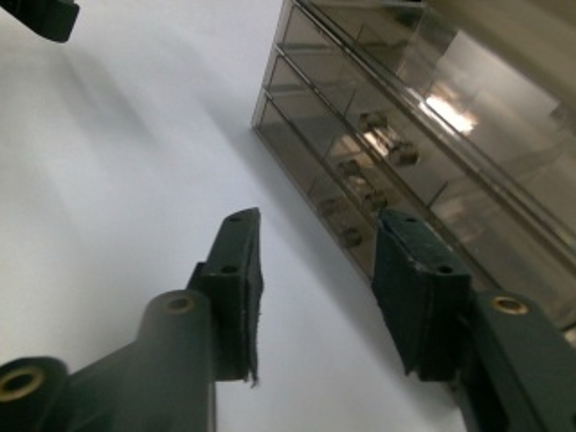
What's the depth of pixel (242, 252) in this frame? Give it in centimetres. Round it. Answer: 8 cm.
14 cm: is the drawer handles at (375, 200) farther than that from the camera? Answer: Yes.
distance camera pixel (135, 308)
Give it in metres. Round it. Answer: 0.19 m.
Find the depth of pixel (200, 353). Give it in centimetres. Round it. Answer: 6 cm.
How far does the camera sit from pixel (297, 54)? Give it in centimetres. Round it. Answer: 24 cm.
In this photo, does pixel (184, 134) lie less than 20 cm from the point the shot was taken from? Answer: No.
